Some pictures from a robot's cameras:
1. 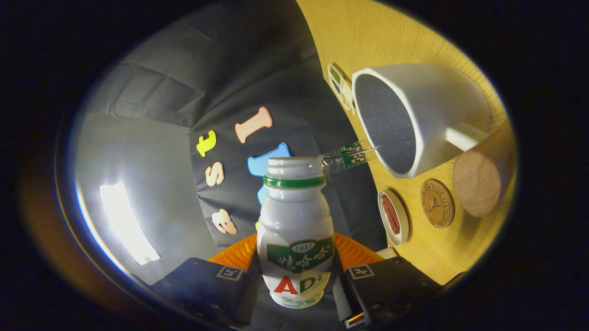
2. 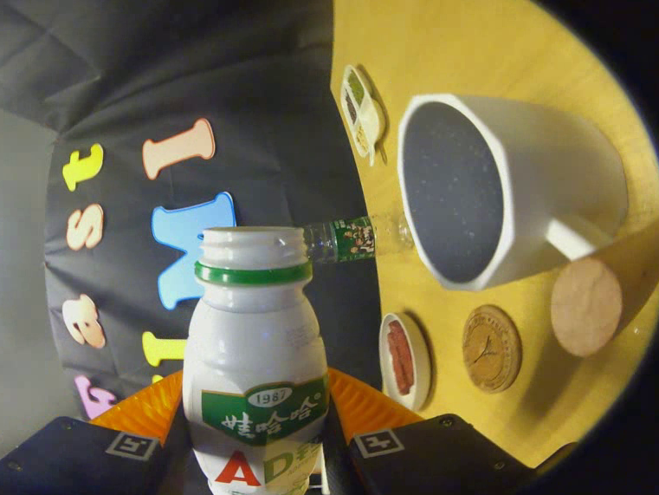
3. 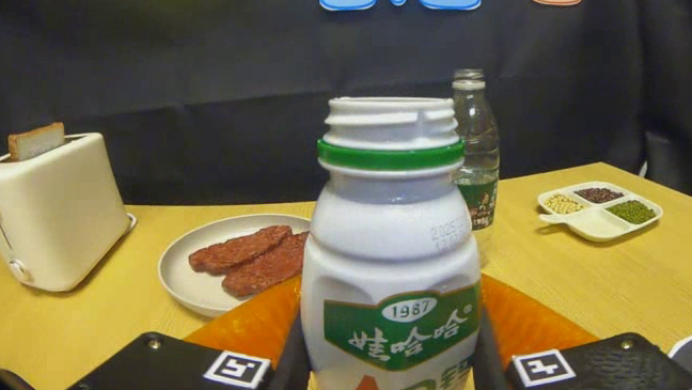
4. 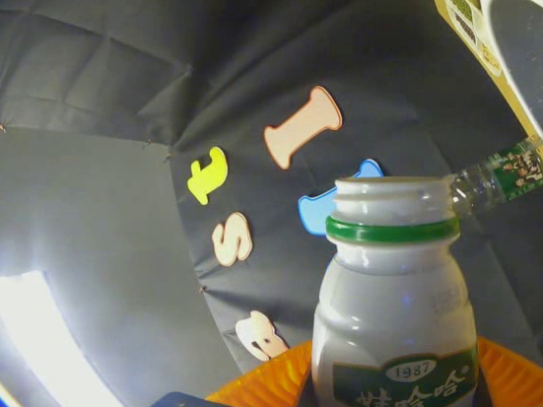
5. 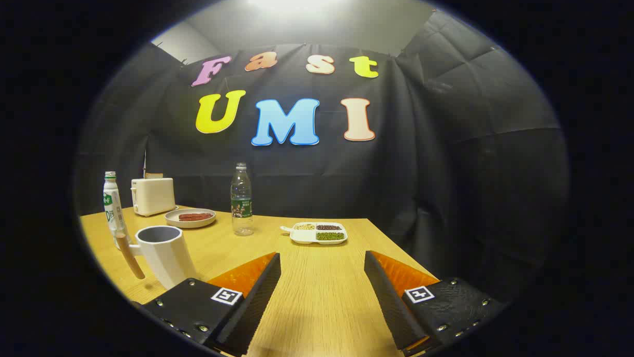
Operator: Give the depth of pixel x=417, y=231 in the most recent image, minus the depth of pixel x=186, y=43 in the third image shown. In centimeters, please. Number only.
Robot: 18.6
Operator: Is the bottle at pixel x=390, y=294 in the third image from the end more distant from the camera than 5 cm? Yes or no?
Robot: yes
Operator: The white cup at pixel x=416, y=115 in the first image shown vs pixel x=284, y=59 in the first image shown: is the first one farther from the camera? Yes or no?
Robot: no
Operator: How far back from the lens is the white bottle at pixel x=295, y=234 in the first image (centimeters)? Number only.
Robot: 8.3
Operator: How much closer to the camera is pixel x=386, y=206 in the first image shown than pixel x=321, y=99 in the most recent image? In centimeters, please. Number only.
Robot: 45.7
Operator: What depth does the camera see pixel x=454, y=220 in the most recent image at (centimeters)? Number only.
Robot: 54.8
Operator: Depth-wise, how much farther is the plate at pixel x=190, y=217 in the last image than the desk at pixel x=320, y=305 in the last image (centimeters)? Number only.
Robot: 30.4
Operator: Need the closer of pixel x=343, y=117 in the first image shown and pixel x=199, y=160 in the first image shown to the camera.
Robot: pixel x=343, y=117 in the first image shown
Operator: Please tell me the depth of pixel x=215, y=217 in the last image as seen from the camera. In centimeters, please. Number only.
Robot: 50.8
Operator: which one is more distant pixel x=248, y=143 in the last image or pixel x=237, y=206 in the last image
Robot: pixel x=248, y=143 in the last image
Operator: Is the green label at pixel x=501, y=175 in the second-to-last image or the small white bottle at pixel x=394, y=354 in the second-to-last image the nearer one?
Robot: small white bottle
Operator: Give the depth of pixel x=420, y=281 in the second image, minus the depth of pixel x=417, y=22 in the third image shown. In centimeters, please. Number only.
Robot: -18.0
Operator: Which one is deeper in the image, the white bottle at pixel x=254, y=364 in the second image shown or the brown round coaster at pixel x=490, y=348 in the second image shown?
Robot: brown round coaster
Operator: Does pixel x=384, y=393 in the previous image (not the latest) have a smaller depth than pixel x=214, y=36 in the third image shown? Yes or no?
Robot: yes
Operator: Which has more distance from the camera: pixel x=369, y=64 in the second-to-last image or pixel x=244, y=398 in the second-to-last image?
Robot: pixel x=369, y=64 in the second-to-last image
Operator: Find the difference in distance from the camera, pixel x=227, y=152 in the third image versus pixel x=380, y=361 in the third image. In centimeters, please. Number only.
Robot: 49.1
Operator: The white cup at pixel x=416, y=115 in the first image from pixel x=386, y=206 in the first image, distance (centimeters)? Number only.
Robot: 40.0
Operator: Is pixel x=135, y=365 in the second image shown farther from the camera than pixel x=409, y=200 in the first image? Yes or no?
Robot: yes
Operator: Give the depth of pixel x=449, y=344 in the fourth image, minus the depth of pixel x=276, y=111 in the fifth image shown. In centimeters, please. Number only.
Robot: -71.5
